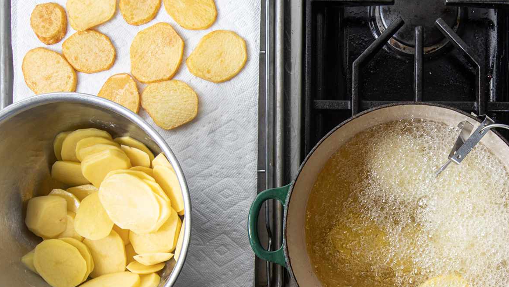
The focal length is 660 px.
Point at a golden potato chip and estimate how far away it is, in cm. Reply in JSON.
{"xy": [218, 56], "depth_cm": 77.7}
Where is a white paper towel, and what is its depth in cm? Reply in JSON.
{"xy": [218, 106], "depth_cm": 78.3}
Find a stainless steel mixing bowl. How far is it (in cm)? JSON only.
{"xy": [3, 205], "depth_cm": 71.5}
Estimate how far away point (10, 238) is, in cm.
72.0
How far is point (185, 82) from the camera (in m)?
0.79
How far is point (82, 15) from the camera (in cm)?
78.7
